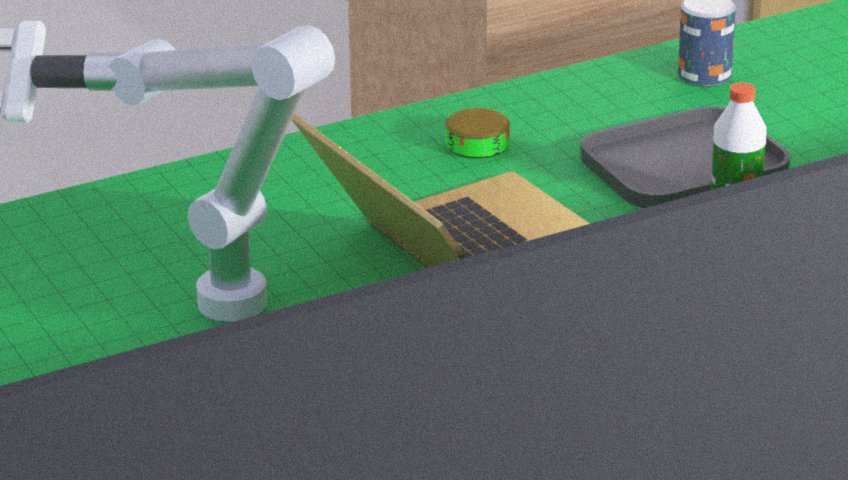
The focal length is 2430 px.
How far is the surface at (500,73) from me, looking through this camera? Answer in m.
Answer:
4.2m
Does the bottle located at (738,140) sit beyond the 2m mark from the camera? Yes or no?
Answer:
Yes
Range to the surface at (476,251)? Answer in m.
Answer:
2.9m
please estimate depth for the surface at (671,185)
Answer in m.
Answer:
3.1m
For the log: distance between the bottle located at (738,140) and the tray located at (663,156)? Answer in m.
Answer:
0.2m
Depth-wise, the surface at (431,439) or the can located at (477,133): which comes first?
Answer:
The surface at (431,439)
